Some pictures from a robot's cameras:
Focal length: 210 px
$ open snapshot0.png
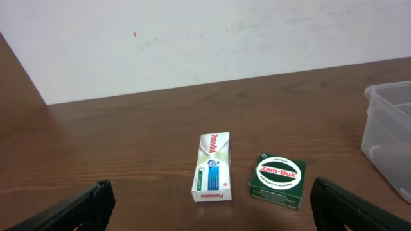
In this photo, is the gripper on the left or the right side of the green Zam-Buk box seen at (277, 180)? Left
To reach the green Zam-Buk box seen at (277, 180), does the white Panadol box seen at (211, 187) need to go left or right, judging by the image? Right
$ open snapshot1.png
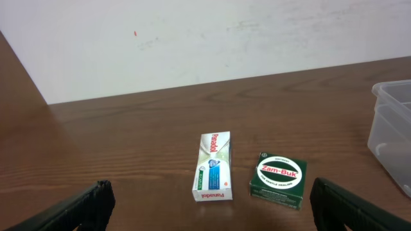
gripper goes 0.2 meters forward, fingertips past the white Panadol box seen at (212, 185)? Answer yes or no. Yes
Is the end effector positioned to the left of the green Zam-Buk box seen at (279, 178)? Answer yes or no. Yes
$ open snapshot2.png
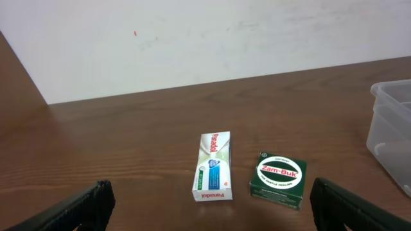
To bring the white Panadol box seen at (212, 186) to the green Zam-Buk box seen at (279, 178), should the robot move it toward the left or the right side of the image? Right
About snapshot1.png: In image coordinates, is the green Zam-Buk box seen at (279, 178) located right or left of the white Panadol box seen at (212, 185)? Right
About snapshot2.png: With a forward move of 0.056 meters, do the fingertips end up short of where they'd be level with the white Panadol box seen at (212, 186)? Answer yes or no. Yes
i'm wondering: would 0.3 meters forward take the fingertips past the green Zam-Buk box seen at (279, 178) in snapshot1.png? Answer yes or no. Yes
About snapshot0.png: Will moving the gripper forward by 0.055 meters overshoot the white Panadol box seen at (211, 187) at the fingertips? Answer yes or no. No
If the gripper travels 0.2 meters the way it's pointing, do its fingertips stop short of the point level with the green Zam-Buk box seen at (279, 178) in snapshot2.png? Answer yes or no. No
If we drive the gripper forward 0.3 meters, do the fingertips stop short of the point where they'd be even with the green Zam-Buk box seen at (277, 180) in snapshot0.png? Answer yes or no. No
